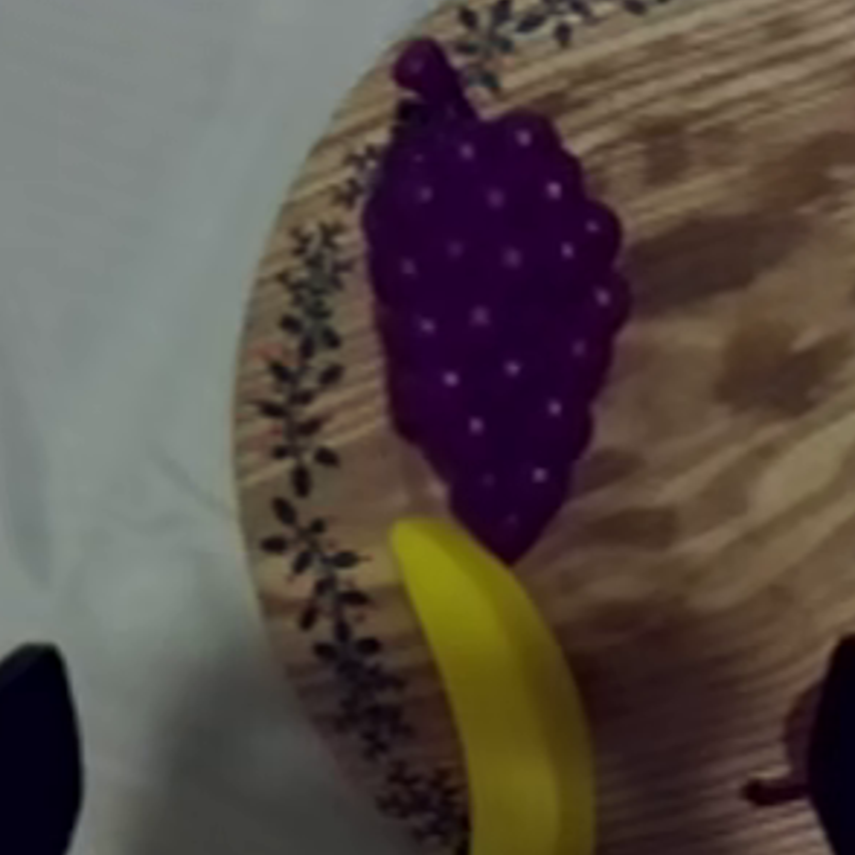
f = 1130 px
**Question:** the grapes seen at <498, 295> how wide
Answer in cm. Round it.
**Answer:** 7

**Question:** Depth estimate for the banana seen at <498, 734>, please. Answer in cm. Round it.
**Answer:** 28

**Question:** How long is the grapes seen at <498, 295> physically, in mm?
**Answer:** 119

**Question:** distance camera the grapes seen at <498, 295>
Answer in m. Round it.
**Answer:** 0.28

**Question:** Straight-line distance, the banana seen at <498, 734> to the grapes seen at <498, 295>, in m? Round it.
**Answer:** 0.11

